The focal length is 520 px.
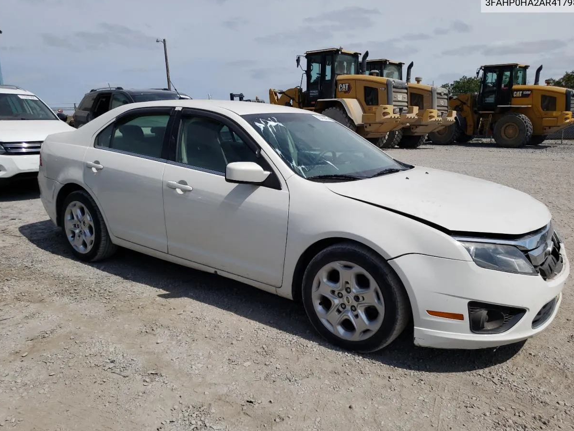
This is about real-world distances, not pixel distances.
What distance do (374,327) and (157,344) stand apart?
1446 mm

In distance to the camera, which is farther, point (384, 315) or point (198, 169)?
point (198, 169)

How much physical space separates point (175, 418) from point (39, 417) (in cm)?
71

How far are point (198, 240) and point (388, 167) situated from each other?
164 centimetres

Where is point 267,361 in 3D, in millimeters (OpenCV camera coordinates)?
(-124, 919, 3253)

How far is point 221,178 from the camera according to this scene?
3.90 metres

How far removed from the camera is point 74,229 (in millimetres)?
5063

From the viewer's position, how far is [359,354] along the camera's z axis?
10.9 ft

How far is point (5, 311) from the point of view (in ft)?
13.0

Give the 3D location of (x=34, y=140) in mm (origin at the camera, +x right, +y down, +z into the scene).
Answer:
(-3896, -1150, 7950)

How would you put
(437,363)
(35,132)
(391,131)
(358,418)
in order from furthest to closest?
(391,131) > (35,132) > (437,363) > (358,418)

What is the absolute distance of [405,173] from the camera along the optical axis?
4113mm

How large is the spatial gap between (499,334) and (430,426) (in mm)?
748

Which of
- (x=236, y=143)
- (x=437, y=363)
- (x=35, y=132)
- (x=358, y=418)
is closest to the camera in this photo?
(x=358, y=418)

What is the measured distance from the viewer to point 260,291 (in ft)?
14.5

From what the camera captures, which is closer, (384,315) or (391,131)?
(384,315)

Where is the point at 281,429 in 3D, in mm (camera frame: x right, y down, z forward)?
(-27, 1087, 2611)

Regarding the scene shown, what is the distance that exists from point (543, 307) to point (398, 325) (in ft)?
2.90

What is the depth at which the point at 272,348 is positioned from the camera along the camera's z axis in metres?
3.42

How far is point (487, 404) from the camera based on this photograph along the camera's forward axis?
9.25ft

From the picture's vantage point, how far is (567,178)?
415 inches

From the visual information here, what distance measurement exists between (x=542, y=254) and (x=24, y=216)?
6.35 meters
